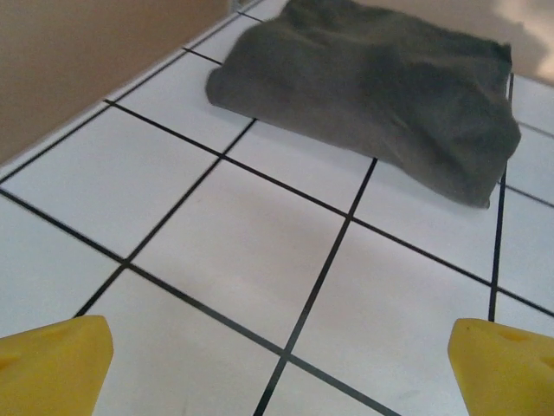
how far away is the spot at [463, 208] from the camera in this shot
A) 24.9 cm
B) 38.9 cm
A
I'd like the distance from the camera to the spot at [99, 108].
A) 25.9 cm
B) 54.8 cm
C) 12.2 cm
D) 116.1 cm
A
distance from camera to the spot at [291, 46]?
A) 193.7 cm
B) 99.4 cm
C) 51.0 cm
D) 26.1 cm
D
What's the camera depth reading for the spot at [99, 180]?
A) 15.2 cm
B) 21.9 cm
C) 45.0 cm
D) 31.4 cm
B
What's the distance to the spot at [164, 265] from the camera position?
A) 9.1 cm
B) 39.9 cm
C) 19.1 cm
D) 4.3 cm
C
i need the depth for the spot at [56, 93]
A) 37.4 cm
B) 26.2 cm
B
